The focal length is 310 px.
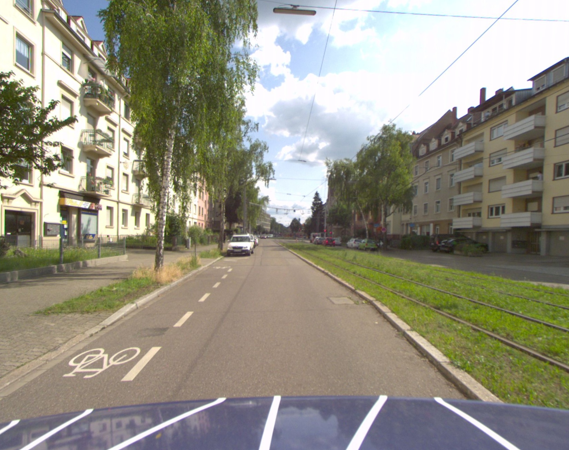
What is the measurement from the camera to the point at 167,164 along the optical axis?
33.5 feet

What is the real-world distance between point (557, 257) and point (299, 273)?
25234 millimetres

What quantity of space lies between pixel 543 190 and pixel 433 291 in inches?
1035

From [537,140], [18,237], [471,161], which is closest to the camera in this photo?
[18,237]

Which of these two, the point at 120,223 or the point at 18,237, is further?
the point at 120,223

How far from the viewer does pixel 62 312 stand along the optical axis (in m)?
5.92

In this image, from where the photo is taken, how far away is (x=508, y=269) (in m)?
18.5

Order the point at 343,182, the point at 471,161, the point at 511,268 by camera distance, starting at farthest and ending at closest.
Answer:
the point at 343,182 → the point at 471,161 → the point at 511,268

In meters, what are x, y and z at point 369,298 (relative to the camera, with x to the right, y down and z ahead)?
(2.06, 1.80, 7.57)

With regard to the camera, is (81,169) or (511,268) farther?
(81,169)

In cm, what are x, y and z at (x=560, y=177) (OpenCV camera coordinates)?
(2284, -382, 2669)

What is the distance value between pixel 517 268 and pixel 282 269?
14.6 m

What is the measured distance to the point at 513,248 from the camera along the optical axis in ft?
102

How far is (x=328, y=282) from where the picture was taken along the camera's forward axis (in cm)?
1059

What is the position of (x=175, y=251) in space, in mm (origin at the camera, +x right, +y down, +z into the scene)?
(-8307, 2070, 23549)

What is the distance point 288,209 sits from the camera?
62128mm

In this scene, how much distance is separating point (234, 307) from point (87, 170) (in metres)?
20.5

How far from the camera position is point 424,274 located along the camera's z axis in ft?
44.5

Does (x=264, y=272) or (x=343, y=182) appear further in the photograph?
(x=343, y=182)

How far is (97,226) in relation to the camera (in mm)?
23079

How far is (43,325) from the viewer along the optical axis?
5.31 metres

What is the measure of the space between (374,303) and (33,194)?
1905cm

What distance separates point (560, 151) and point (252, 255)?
26779 millimetres
